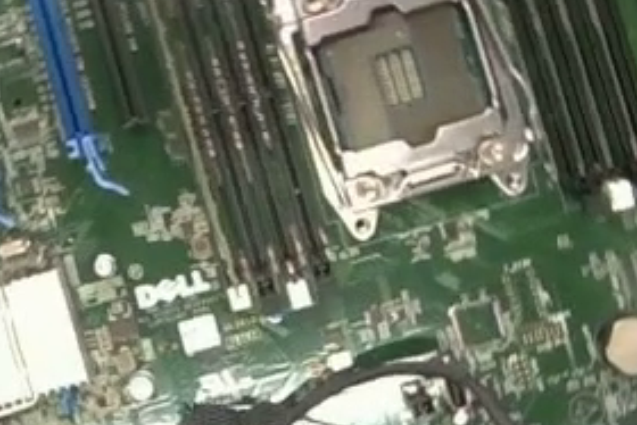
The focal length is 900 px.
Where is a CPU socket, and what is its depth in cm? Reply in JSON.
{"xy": [408, 89], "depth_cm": 32.1}
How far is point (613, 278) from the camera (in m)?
0.32
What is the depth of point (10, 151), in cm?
32.8
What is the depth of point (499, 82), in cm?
32.0
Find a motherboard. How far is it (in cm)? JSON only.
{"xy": [210, 67], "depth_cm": 32.5}
